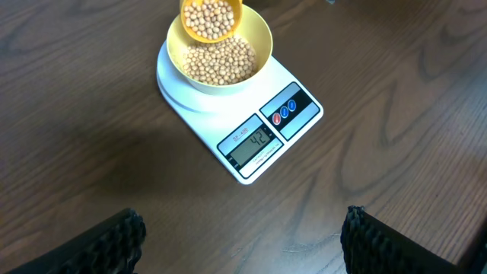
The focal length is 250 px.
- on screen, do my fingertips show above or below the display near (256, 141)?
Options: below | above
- below
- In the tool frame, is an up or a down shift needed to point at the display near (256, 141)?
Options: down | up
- down
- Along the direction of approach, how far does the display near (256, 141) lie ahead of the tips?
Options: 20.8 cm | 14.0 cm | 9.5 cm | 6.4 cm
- 20.8 cm
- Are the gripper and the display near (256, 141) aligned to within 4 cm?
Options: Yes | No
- No
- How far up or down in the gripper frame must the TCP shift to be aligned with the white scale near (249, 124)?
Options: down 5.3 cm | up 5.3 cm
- down 5.3 cm
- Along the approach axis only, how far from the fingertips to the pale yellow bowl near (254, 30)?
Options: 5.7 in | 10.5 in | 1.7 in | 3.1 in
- 10.5 in
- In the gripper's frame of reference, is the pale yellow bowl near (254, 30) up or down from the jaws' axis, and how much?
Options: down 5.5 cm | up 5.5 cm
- up 5.5 cm
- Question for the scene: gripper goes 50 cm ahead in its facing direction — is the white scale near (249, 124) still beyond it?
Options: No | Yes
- No
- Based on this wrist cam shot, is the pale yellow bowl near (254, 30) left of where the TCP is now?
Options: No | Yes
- No
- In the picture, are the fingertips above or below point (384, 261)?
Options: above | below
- above
